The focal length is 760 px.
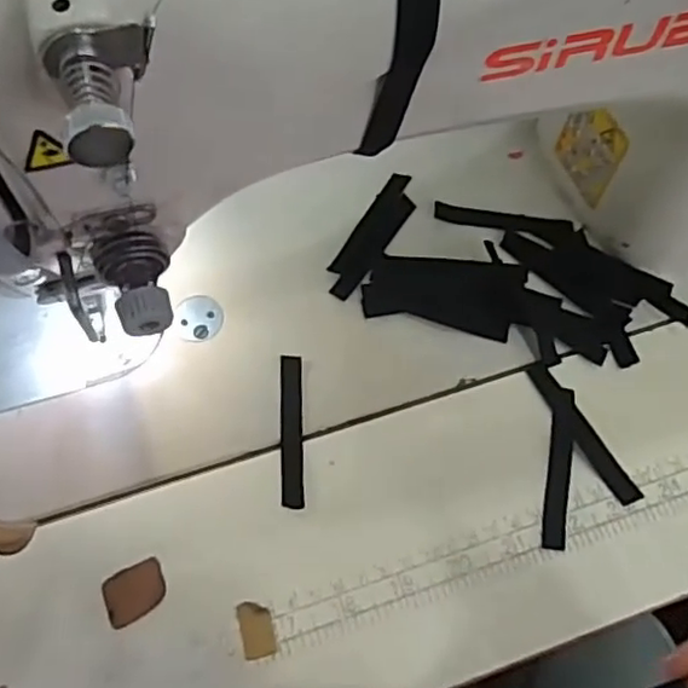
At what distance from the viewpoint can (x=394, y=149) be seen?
41.2 cm

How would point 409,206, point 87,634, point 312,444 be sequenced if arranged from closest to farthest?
1. point 87,634
2. point 312,444
3. point 409,206

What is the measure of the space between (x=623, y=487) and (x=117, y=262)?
0.240 metres

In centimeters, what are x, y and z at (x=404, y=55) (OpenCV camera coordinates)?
(1.6, -7.6, 19.2)

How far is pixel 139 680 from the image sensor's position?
308 mm

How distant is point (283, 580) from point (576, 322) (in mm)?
185

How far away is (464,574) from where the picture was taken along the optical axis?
0.332m

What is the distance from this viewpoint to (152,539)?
33.3cm

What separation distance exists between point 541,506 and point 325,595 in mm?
102

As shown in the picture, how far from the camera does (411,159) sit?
41.1 cm

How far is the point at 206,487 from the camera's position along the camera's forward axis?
13.45 inches

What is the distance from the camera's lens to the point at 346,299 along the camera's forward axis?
0.380m

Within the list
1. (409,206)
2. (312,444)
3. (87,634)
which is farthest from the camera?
(409,206)

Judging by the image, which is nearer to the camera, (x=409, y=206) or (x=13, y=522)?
(x=13, y=522)

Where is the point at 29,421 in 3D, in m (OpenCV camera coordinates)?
(-0.145, 0.035, 0.353)

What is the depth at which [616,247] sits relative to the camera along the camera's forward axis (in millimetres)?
389

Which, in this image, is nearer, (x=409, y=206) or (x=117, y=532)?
(x=117, y=532)

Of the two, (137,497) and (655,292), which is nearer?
(137,497)

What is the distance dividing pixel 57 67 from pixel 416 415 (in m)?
0.241

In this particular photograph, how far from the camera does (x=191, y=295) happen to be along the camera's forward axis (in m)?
0.379

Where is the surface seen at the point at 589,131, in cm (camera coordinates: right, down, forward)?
(12.3, -10.7, 37.0)

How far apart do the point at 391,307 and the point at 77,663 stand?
204 millimetres

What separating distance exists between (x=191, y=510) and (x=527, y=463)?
0.152 m
